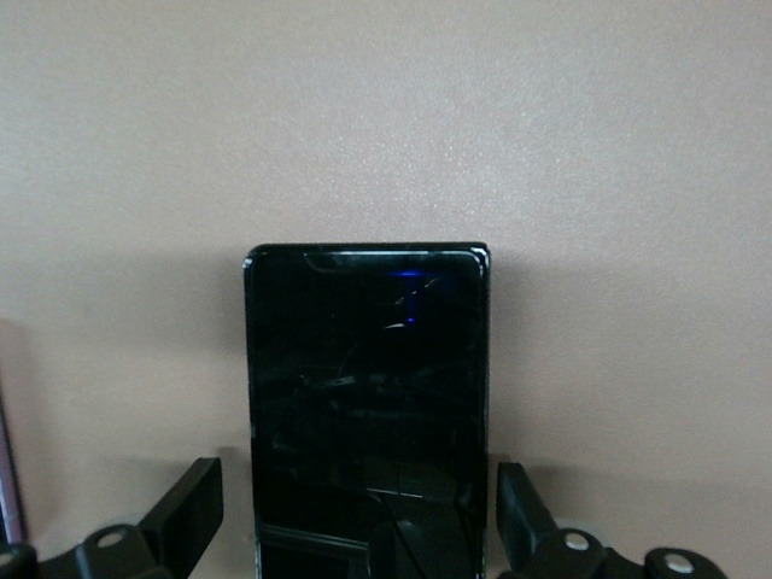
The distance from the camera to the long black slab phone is 134 millimetres.
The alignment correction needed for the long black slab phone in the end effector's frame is 4 millimetres right and 31 millimetres up.
